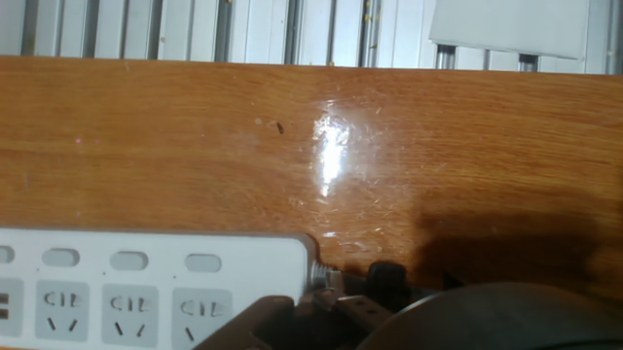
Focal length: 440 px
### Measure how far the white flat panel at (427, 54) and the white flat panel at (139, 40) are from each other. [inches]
7.2 inches

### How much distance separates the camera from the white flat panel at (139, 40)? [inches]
11.2 inches

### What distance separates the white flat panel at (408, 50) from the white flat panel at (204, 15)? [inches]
5.1 inches

